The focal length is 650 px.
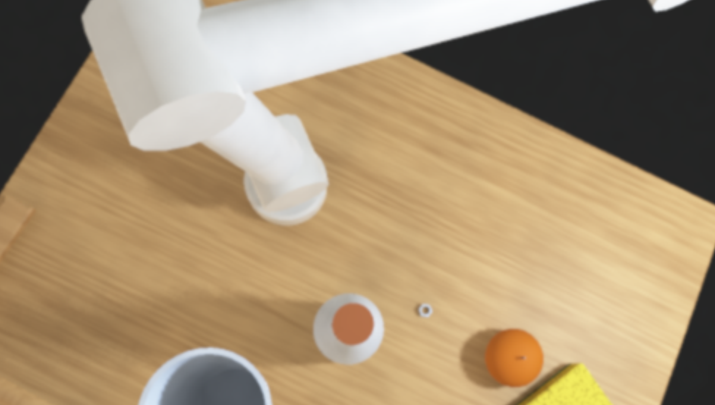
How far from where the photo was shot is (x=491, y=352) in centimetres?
65.3

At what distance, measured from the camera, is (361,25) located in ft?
1.246

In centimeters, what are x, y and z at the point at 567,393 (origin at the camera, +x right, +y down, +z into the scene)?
(21.8, 19.7, 65.5)

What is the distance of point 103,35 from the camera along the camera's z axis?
1.146 feet

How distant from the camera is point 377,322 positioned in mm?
540

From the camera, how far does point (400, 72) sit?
0.760 metres

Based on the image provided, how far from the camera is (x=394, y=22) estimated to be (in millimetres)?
387

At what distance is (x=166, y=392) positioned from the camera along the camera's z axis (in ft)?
1.225

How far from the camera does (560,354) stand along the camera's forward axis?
695mm

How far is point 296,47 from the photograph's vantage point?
1.217ft
